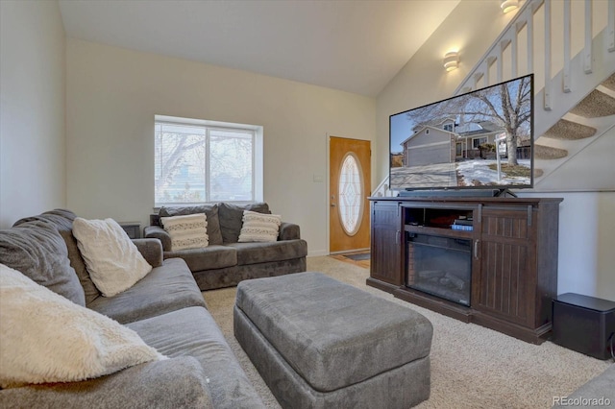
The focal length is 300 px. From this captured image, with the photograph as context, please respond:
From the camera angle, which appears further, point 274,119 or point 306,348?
point 274,119

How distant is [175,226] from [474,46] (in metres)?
4.43

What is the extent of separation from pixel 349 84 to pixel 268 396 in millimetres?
4628

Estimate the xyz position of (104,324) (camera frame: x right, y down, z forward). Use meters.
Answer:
(-0.52, 0.30, 0.77)

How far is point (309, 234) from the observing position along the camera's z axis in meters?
4.88

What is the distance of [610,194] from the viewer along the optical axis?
84.3 inches

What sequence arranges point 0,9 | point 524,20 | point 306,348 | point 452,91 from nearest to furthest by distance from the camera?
point 306,348
point 0,9
point 524,20
point 452,91

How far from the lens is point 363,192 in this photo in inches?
212

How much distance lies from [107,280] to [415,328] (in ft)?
5.66

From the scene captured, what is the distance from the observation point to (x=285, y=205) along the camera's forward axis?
464cm

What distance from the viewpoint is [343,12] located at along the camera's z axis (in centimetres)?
381

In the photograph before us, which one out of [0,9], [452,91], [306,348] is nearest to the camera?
[306,348]

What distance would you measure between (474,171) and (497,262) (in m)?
0.78

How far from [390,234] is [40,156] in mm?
3163

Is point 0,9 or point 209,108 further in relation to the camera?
point 209,108

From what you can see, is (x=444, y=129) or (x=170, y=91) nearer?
(x=444, y=129)

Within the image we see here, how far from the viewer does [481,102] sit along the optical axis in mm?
2545

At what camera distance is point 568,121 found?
96.7 inches

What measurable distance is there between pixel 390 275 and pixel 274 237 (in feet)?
4.70

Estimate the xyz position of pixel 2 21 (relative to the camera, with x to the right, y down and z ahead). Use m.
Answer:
(-1.67, -1.00, 1.67)

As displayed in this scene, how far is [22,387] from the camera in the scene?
63cm

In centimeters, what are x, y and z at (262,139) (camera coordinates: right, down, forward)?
(-65, -94, 442)

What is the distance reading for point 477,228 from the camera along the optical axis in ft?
7.86
